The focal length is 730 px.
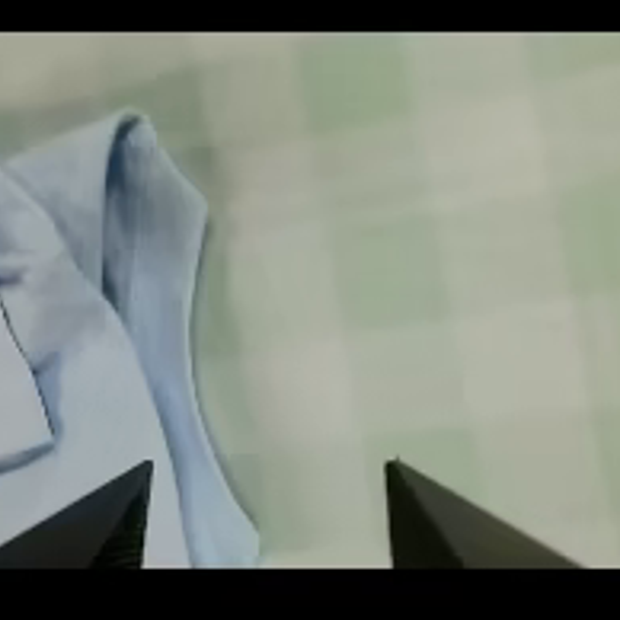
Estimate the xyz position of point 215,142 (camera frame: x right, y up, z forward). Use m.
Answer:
(-0.036, 0.064, 0.280)

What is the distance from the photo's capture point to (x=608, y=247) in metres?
0.253

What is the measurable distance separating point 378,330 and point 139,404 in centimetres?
9.8

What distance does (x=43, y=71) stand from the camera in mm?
296

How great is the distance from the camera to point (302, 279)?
0.890 ft

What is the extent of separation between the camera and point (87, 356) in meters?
0.288

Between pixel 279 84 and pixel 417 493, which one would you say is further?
pixel 279 84

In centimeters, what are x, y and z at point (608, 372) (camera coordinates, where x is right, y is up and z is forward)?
(9.9, -2.1, 25.1)

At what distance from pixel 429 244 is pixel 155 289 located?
105 mm

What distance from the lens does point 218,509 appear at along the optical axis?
27.6cm

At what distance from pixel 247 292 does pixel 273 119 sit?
0.065 meters

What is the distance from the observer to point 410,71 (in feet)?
0.880

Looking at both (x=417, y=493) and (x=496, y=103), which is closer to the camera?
(x=417, y=493)

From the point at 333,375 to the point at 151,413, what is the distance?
74mm

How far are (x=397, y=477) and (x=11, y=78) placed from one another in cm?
22.9

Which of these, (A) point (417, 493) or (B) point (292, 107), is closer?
(A) point (417, 493)

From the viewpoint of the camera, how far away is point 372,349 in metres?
0.265

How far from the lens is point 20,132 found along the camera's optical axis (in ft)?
0.975

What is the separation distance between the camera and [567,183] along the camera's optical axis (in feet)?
0.842

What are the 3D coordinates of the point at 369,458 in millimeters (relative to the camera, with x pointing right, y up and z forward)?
(21, -54, 264)

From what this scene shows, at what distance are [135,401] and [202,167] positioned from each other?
0.094 metres
